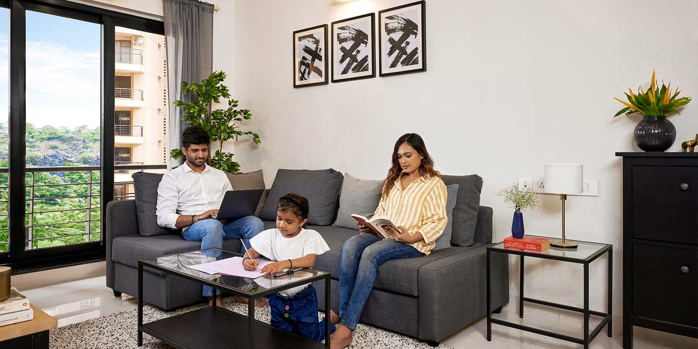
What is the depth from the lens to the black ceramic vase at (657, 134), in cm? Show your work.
Edge pixels: (633, 134), (676, 134)
Real span across the line of sight: about 21.7 cm
Span in pixels = 676 - 633 = 43 px
Focal length: about 470 px
Distance from the camera = focal length * real span / span in pixels = 470 * 21.7 / 43 = 237.2 cm
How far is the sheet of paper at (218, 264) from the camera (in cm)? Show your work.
Edge pixels: (189, 268), (242, 258)
Real span across the line of sight: about 24.3 cm
Span in pixels = sqrt((242 - 189)^2 + (268 - 258)^2) = 54 px
Distance from the camera = focal length * real span / span in pixels = 470 * 24.3 / 54 = 211.5 cm
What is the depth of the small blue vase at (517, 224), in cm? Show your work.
Edge pixels: (517, 210), (517, 238)
Real span across the line of sight: about 15.8 cm
Span in pixels = 238 - 210 = 28 px
Distance from the camera = focal length * real span / span in pixels = 470 * 15.8 / 28 = 265.2 cm
